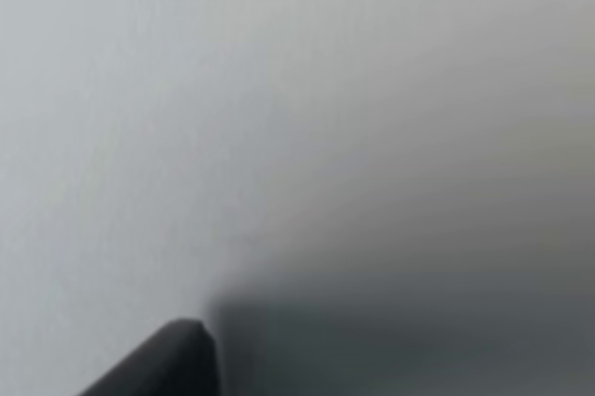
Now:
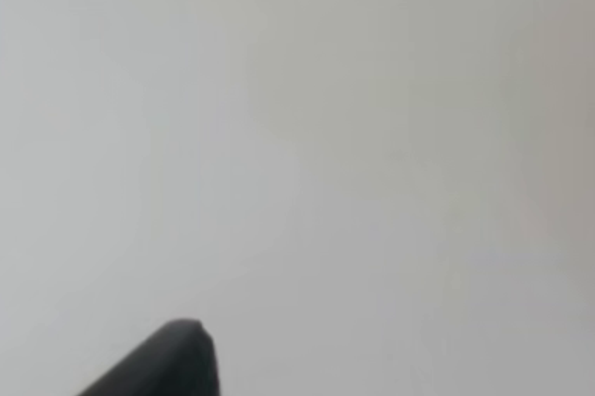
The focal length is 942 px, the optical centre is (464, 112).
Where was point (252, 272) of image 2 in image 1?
[213, 41]
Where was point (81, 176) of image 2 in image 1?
out of view
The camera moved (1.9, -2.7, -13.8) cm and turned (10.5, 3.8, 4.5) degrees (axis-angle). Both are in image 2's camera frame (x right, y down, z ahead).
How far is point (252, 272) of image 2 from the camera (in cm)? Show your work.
Match in image 1: (213, 41)
Lens distortion: small
Without the rotation = (213, 41) rotated by (-10.5, -3.8, -4.5) degrees = (145, 237)
Parallax in x = 145 - 252 = -107 px
Pixels from centre = 145 - 464 = -319 px
Depth = (focal length × move right - pixels from centre × move ahead) / parallax = (942 × 1.9 - (-319) × (-13.8)) / (-107) = (1789.8 - 4402.2) / (-107) = -2612.4 / (-107) = 24.4 cm
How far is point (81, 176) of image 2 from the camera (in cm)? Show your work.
Match in image 1: out of view, so can't triangulate
Depth ≈ 24.0 cm
